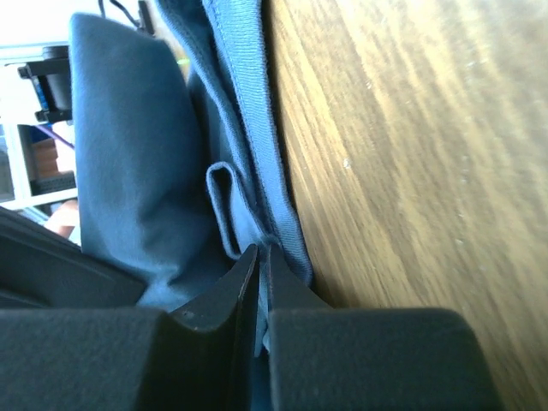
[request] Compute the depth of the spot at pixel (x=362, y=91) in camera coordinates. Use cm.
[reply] 7
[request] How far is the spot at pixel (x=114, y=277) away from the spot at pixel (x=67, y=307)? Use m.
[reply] 0.02
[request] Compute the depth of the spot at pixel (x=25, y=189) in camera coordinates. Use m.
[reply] 1.93
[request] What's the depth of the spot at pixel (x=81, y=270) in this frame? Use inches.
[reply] 6
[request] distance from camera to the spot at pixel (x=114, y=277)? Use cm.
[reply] 15
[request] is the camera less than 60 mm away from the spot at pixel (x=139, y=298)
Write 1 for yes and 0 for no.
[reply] 0
